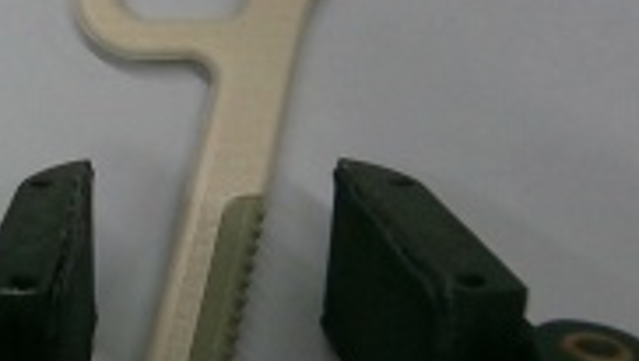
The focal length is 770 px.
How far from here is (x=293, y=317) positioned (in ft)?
0.361

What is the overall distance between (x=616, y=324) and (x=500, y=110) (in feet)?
0.115

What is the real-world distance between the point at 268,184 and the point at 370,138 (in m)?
0.018

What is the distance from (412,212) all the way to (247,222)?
33 mm

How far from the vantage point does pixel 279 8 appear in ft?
0.406

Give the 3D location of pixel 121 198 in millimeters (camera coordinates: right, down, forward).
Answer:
(-29, 3, 111)

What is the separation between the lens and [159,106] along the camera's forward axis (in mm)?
117

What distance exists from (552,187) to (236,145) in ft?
0.157

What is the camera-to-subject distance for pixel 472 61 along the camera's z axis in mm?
129

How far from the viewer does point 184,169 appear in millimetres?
114

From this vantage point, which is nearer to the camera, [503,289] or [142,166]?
[503,289]

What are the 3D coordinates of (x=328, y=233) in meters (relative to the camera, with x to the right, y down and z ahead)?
(0.001, 0.008, 0.115)

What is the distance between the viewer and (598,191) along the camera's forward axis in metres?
0.125

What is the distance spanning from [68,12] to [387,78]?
5.2 centimetres

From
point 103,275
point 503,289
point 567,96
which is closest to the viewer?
point 503,289

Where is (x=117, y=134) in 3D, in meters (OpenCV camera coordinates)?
(-0.031, -0.007, 0.114)

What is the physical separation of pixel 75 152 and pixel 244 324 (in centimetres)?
3.6

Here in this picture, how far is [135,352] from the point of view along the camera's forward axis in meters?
0.104

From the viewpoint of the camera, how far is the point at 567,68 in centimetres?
13.2

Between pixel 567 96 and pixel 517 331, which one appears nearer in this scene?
pixel 517 331

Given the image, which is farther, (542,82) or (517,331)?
(542,82)

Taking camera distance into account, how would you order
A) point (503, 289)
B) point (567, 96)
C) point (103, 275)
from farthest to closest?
1. point (567, 96)
2. point (103, 275)
3. point (503, 289)

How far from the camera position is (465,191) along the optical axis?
0.121 m
